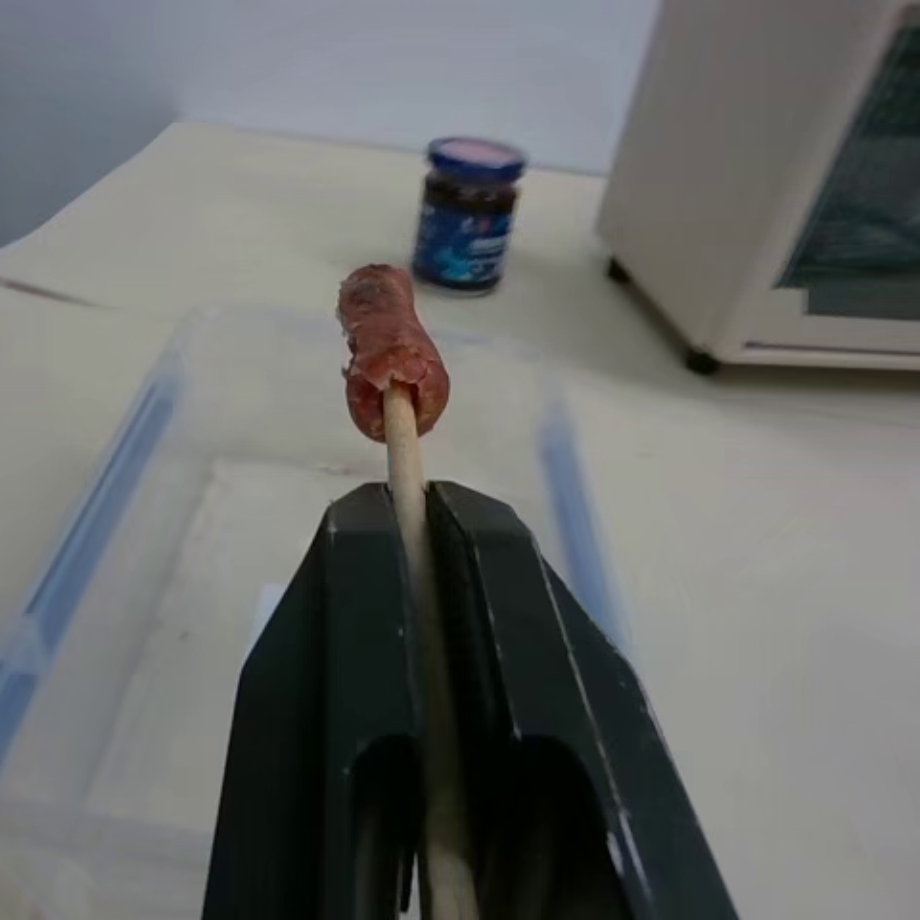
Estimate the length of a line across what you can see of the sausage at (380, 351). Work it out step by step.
True span: about 1.5 cm
Opposite edges: (350, 358), (434, 341)
Span in pixels = sqrt((434 - 350)^2 + (358 - 341)^2) = 86 px
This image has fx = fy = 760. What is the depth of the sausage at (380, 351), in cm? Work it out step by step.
Depth = focal length * true span / span in pixels = 760 * 1.5 / 86 = 13.3 cm
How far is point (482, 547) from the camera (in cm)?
7.4
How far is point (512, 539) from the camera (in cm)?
7.5
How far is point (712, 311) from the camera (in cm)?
37.8
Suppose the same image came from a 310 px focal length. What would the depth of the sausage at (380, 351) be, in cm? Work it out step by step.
Depth = focal length * true span / span in pixels = 310 * 1.5 / 86 = 5.4 cm
